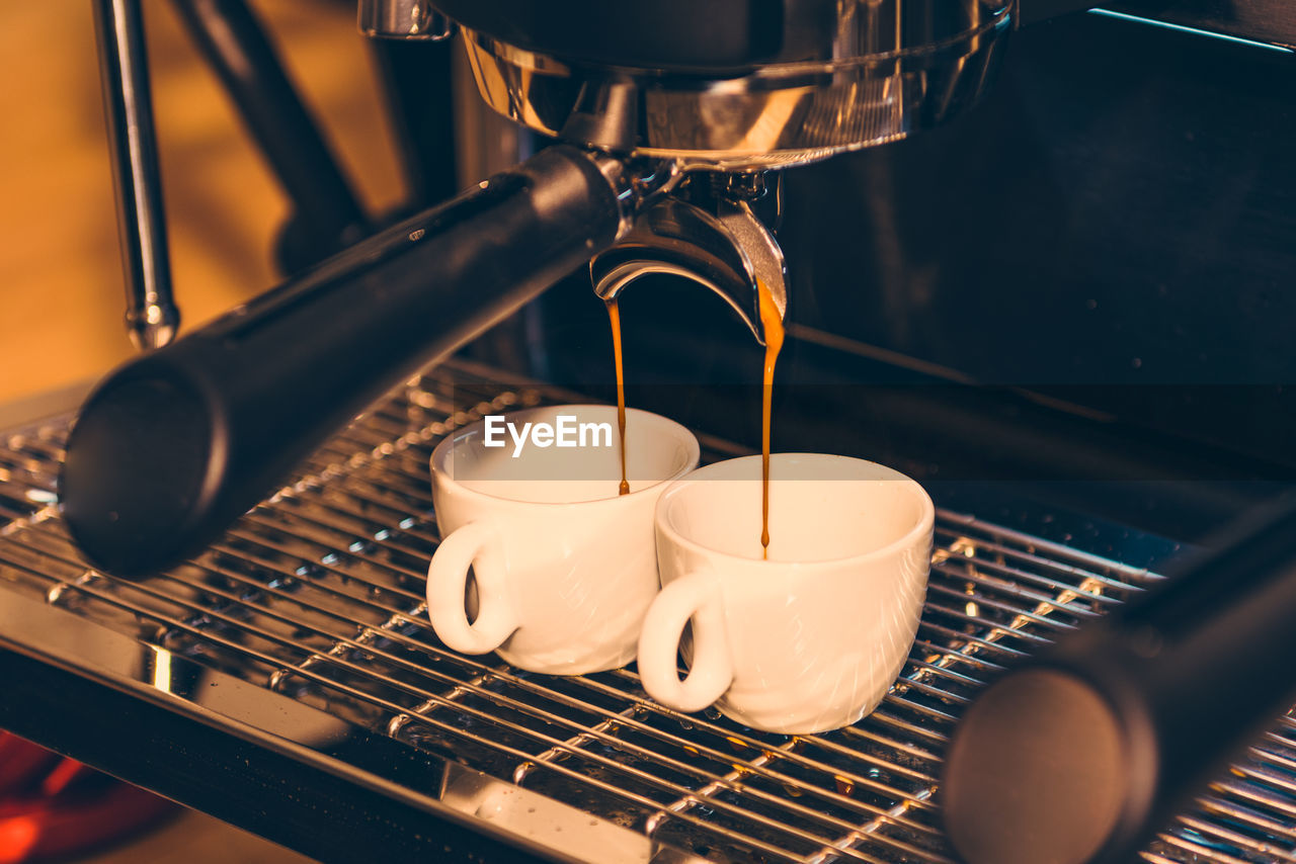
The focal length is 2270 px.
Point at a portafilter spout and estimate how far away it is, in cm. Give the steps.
Location: (699, 255)
Opposite edges: (597, 255), (785, 266)
Size in pixels = sqrt((785 - 597)^2 + (266 - 255)^2) = 188 px
Real size: about 4.3 cm
Depth = focal length * real size / size in pixels = 2270 * 4.3 / 188 = 51.9 cm
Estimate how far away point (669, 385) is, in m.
0.695
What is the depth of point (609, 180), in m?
0.479
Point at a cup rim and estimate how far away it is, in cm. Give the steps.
Location: (822, 564)
Opposite edges: (653, 514), (934, 517)
Size in pixels = sqrt((934 - 653)^2 + (517 - 514)^2) = 281 px
Real size: about 6.8 cm
Depth = focal length * real size / size in pixels = 2270 * 6.8 / 281 = 54.9 cm
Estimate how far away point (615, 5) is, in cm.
46.1
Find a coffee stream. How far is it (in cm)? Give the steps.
Location: (766, 407)
Opposite edges: (763, 282), (766, 559)
Size in pixels = sqrt((766 - 763)^2 + (559 - 282)^2) = 277 px
Real size: about 6.4 cm
Depth = focal length * real size / size in pixels = 2270 * 6.4 / 277 = 52.4 cm
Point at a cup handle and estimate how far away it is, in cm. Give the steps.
Location: (669, 635)
Opposite edges: (681, 710), (689, 574)
Size in pixels = sqrt((689 - 681)^2 + (710 - 574)^2) = 136 px
Real size: about 3.2 cm
Depth = focal length * real size / size in pixels = 2270 * 3.2 / 136 = 53.4 cm
